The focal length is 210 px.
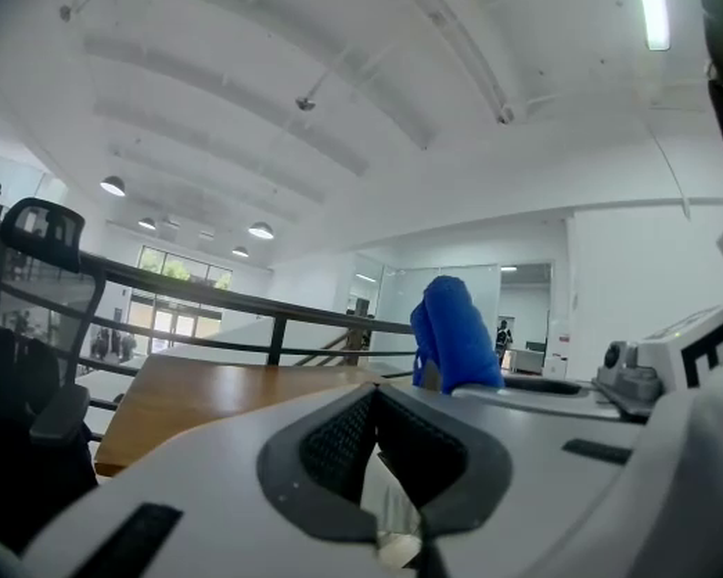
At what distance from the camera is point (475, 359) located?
0.123 m

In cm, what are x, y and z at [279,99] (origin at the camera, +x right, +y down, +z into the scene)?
(-119.1, -267.4, 222.1)

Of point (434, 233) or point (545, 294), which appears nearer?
point (434, 233)

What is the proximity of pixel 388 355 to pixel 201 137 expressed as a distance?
4692 millimetres

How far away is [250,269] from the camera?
6.051 m

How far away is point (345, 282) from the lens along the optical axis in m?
4.032

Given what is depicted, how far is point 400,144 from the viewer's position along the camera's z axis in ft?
9.062

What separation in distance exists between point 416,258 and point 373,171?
213.6 cm

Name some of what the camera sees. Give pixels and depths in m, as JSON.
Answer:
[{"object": "blue cloth", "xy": [452, 333], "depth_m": 0.127}]

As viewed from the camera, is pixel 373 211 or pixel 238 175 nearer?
pixel 373 211

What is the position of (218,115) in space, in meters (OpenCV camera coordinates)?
(-2.319, -2.740, 2.361)

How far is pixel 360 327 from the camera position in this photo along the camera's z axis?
4.264ft

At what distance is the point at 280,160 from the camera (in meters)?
3.430

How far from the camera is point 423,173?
2545 mm

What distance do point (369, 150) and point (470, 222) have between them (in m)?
2.204

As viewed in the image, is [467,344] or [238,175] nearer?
[467,344]

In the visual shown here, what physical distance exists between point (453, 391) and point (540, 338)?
684.4cm

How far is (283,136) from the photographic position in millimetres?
2859
